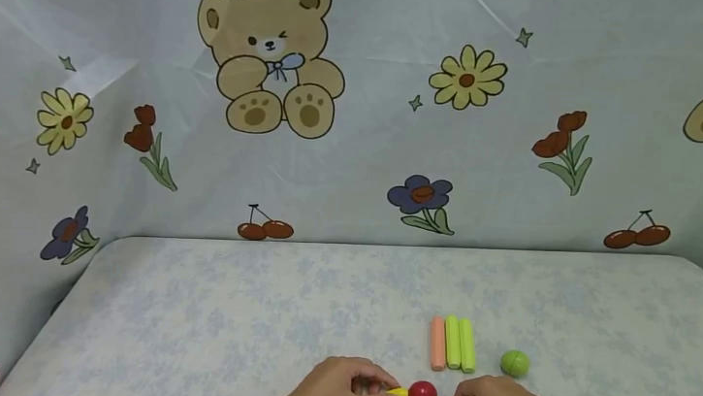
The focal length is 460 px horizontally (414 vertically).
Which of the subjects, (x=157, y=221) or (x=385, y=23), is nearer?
(x=385, y=23)

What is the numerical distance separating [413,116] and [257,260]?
363mm

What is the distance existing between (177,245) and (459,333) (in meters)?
0.505

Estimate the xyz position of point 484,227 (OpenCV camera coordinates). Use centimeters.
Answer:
(21.9, 5.4, 74.8)

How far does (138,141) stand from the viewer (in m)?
0.709

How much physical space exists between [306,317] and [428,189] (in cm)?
27.8

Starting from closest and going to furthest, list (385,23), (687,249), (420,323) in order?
(385,23)
(420,323)
(687,249)

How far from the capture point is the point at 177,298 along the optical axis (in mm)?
687

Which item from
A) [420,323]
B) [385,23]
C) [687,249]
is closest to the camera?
[385,23]

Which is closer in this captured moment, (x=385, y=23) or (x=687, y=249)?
(x=385, y=23)

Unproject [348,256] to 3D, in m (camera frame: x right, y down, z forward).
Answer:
(-0.004, 0.109, 0.754)

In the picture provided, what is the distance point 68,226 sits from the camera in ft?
2.137

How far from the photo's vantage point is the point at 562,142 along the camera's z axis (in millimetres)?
643

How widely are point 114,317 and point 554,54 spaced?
706mm

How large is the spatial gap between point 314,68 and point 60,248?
461mm

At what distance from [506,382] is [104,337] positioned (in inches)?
21.46

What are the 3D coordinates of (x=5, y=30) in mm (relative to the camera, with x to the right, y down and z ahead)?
(-329, -175, 456)

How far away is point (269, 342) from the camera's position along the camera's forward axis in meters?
0.615

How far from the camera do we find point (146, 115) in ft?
2.273

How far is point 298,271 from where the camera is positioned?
73.1cm

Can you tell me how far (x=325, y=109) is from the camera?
63.9 cm

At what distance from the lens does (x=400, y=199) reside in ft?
2.356
